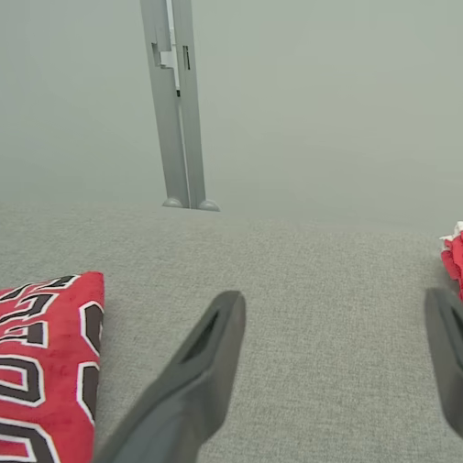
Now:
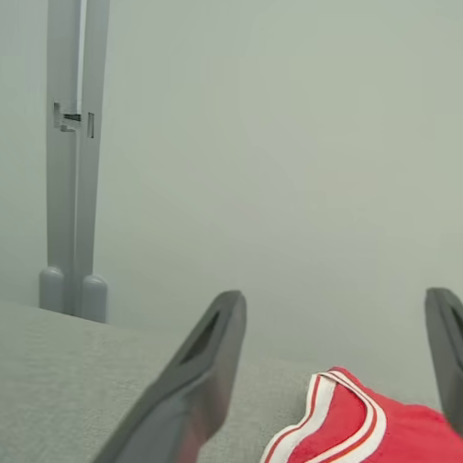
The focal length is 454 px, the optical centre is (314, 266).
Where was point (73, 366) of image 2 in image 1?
[231, 232]
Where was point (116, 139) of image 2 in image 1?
[210, 69]
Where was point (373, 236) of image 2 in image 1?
[458, 121]
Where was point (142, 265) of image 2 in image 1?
[247, 185]
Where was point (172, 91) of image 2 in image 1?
[253, 11]
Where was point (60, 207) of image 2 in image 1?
[170, 143]
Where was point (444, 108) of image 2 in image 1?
out of view
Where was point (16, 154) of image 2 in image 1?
[127, 100]
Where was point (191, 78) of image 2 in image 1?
out of view
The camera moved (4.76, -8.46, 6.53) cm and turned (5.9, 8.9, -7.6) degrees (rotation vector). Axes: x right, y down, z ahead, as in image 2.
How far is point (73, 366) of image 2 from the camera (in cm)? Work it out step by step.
In image 1: (231, 232)
Lens distortion: small
Corrected for the turn = (231, 232) rotated by (-5.9, -8.9, 7.6) degrees = (158, 262)
Shift in y = 262 - 366 = -104 px
Pixels from centre = 262 - 266 = -4 px
Depth = (focal length * move down - pixels from centre * move ahead) / shift = (454 * (-8.46) - (-4) * 6.53) / (-104) = (-3840.84 - (-26.12)) / (-104) = -3814.72 / (-104) = 36.7 cm
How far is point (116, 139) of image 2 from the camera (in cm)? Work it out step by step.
In image 1: (210, 69)
Lens distortion: small
Corrected for the turn = (210, 69) rotated by (-5.9, -8.9, 7.6) degrees = (163, 99)
Shift in x = 163 - 116 = 47 px
Pixels from centre = 163 - 314 = -151 px
Depth = (focal length * move right - pixels from centre * move ahead) / shift = (454 * 4.76 - (-151) * 6.53) / 47 = (2161.04 - (-986.03)) / 47 = 3147.07 / 47 = 67.0 cm
